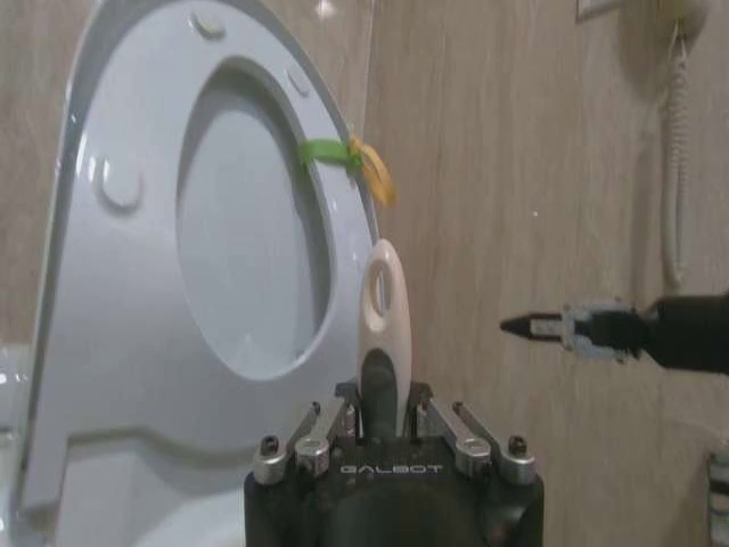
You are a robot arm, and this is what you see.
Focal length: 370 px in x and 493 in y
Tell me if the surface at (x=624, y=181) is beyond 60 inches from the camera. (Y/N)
N
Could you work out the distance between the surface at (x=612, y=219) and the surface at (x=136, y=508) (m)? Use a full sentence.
The segment joining the surface at (x=612, y=219) and the surface at (x=136, y=508) has a length of 0.732 metres.
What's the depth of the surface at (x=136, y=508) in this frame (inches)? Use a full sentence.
The surface at (x=136, y=508) is at a depth of 13.5 inches.
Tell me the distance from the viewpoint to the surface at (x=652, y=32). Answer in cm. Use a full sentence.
The camera sees the surface at (x=652, y=32) at a depth of 61.8 centimetres.
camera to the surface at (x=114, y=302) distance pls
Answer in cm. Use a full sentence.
From where the picture was taken, the surface at (x=114, y=302) is about 30.5 centimetres away.
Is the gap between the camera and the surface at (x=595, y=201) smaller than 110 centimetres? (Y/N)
Y
